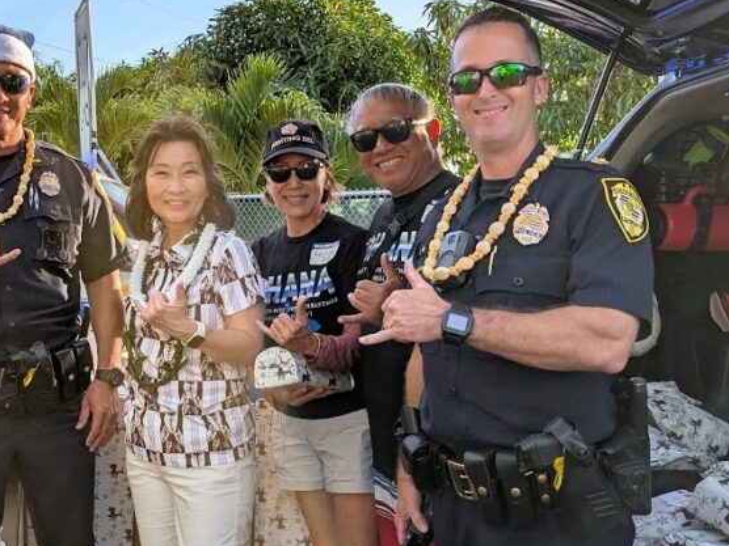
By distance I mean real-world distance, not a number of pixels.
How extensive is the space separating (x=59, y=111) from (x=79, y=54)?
296 inches

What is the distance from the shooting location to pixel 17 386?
7.83 ft

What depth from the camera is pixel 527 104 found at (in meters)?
2.01

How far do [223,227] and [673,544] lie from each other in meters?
1.59

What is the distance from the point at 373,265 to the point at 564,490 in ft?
3.20

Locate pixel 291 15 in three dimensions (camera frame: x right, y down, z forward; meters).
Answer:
(-1.33, -4.67, 15.08)

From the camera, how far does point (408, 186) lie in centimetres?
274

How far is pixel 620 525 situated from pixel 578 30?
181 centimetres

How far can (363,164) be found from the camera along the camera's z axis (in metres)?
2.82

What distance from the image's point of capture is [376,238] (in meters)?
2.63

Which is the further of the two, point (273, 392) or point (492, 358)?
point (273, 392)

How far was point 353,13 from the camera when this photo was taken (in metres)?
16.0

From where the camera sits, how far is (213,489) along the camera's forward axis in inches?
93.1

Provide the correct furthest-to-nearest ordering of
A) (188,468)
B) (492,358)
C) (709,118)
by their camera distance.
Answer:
(709,118) → (188,468) → (492,358)

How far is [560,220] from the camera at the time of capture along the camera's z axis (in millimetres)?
1900

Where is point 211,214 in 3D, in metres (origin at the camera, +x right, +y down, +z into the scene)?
(-0.48, -0.19, 2.57)

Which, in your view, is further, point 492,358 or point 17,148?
point 17,148

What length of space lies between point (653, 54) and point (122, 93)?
41.7 ft

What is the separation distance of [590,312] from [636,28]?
1369 millimetres

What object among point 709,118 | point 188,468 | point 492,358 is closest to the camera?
point 492,358

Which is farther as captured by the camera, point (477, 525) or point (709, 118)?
point (709, 118)

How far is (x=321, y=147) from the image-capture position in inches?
108

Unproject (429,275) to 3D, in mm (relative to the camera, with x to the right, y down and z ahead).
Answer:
(148, 7, 1991)
